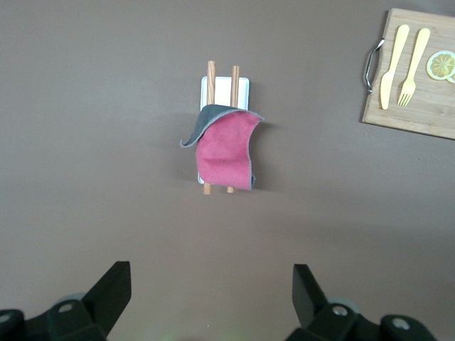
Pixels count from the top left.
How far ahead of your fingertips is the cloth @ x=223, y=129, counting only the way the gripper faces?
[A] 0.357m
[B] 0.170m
A

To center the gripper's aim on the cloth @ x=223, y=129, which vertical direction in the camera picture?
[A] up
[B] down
A

